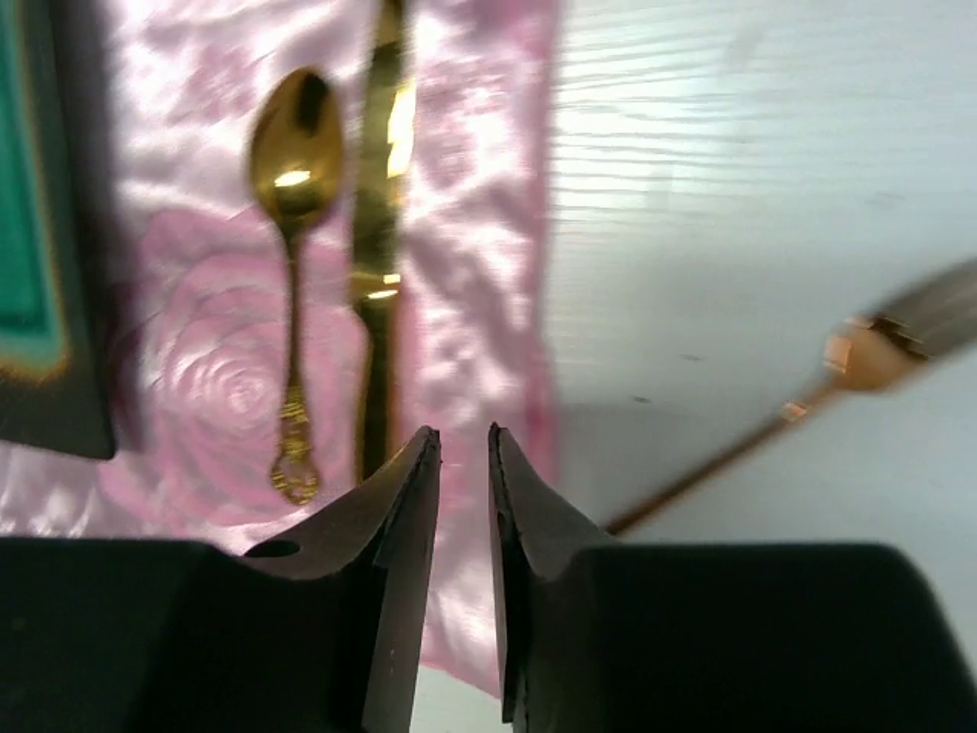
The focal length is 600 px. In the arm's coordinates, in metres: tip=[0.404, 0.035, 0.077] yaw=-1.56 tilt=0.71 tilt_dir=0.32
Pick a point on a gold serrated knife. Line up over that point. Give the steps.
Gold serrated knife: at (385, 136)
Spot straight below the gripper: (513, 390)
Error right in the image ≈ -0.043 m
Error up in the image ≈ 0.082 m
Image right, in the arm's axes = (cos(yaw), sin(yaw)) = (cos(-1.56), sin(-1.56)) = (0.011, -1.000)
Image up, in the arm's axes = (-sin(yaw), cos(yaw)) = (1.000, 0.011)
Move = error right × image right + error up × image up = -0.043 × (0.011, -1.000) + 0.082 × (1.000, 0.011) = (0.082, 0.044) m
Target = tip + move = (0.404, 0.035) + (0.082, 0.044) = (0.486, 0.079) m
Length of the move = √(0.082² + 0.044²) = 0.093 m
Lined up already (within 0.02 m)? 0.093 ≥ 0.02, so no
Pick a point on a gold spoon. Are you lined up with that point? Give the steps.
Gold spoon: at (296, 144)
Spot straight below the gripper: (513, 390)
Error right in the image ≈ -0.076 m
Error up in the image ≈ 0.081 m
Image right, in the arm's axes = (cos(yaw), sin(yaw)) = (cos(-1.56), sin(-1.56)) = (0.011, -1.000)
Image up, in the arm's axes = (-sin(yaw), cos(yaw)) = (1.000, 0.011)
Move = error right × image right + error up × image up = -0.076 × (0.011, -1.000) + 0.081 × (1.000, 0.011) = (0.080, 0.077) m
Target = tip + move = (0.404, 0.035) + (0.080, 0.077) = (0.484, 0.112) m
Length of the move = √(0.080² + 0.077²) = 0.111 m
Lined up (within 0.02 m)? 0.111 ≥ 0.02, so no
